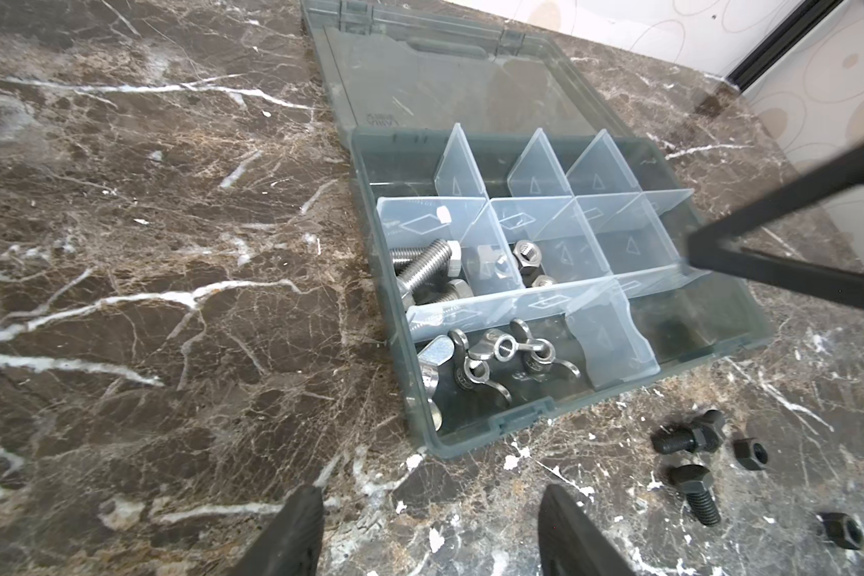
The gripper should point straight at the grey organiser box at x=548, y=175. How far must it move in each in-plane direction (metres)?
right by 0.093 metres, then up by 0.052 metres

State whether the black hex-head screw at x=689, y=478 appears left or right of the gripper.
right

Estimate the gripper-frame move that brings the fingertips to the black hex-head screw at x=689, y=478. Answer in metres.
right by 0.178 metres, then down by 0.117 metres, then forward by 0.100 metres

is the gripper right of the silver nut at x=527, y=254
no

